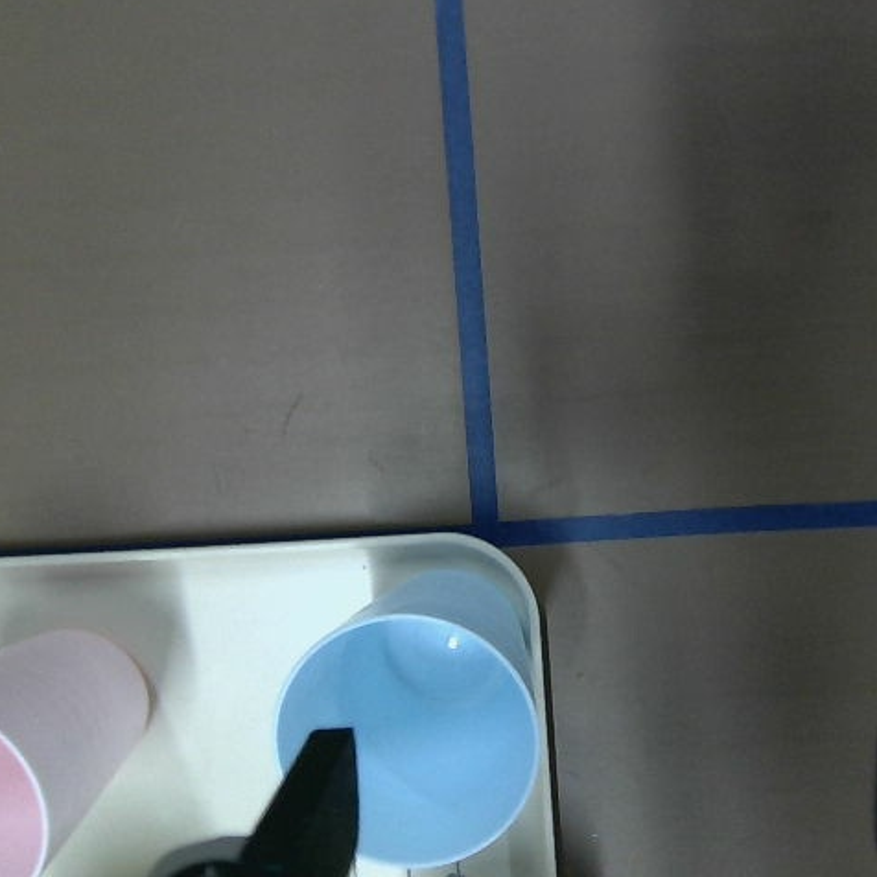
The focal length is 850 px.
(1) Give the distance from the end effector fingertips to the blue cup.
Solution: 7.1in
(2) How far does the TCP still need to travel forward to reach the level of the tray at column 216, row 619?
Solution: 6.4in
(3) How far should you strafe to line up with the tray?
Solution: 5.7in to the left
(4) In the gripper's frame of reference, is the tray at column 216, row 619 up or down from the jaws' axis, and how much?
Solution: 1.2in down
